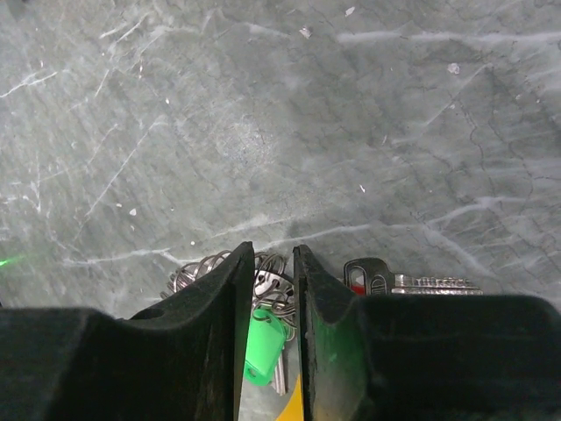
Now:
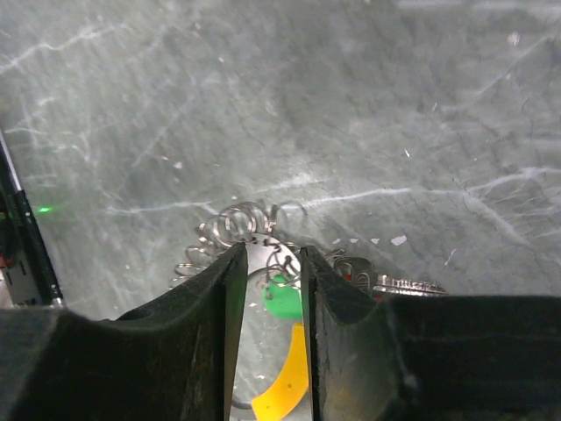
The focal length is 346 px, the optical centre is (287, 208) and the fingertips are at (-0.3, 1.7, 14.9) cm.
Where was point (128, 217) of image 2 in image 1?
[86, 268]
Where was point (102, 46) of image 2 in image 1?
[46, 92]
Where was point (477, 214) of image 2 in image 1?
[438, 247]
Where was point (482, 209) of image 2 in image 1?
[443, 242]
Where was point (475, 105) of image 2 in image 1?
[424, 136]
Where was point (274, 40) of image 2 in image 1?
[219, 80]
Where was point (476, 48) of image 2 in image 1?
[419, 79]
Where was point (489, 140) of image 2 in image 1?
[442, 171]
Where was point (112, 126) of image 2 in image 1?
[63, 174]
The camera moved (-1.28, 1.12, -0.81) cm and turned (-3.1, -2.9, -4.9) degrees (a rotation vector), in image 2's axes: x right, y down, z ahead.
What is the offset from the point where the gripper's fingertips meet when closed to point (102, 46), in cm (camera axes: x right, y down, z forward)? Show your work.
In image 1: (46, 92)
Lens distortion: small
Corrected for the turn = (46, 92) rotated by (3.1, 2.9, 4.9) degrees = (78, 56)
Disparity in x = 78 − 102 = -24 px
Pixels from centre = 78 − 287 = -209 px
Depth = (focal length × move right − pixels from centre × move ahead) / disparity = (346 × (-1.28) − (-209) × (-0.81)) / (-24) = (-442.88 − 169.29) / (-24) = -612.17 / (-24) = 25.5 cm
Right of the camera ≈ -13.8 cm
Down from the camera ≈ -12.1 cm
From the fingertips = (right, down, depth) − fingertips = (-13.8, -12.1, 25.5) − (-0.3, 1.7, 14.9) = (-13.5, -13.8, 10.6) cm
Between the fingers? no
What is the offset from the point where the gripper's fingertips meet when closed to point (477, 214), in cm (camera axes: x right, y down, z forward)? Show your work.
In image 1: (438, 247)
Lens distortion: small
Corrected for the turn = (438, 247) rotated by (3.1, 2.9, 4.9) degrees = (455, 243)
Disparity in y = 243 − 214 = 29 px
Pixels from centre = 243 − 208 = 35 px
Depth = (focal length × move down − pixels from centre × move ahead) / disparity = (346 × 1.12 − 35 × (-0.81)) / 29 = (387.52 − (-28.35)) / 29 = 415.87 / 29 = 14.3 cm
Right of the camera = (x − centre x) × depth / focal length = (477 − 287) × 14.3 / 346 = 7.9 cm
Down from the camera = (y − centre y) × depth / focal length = (214 − 208) × 14.3 / 346 = 0.2 cm
From the fingertips = (right, down, depth) − fingertips = (7.9, 0.2, 14.3) − (-0.3, 1.7, 14.9) = (8.2, -1.5, -0.6) cm
Between the fingers? no
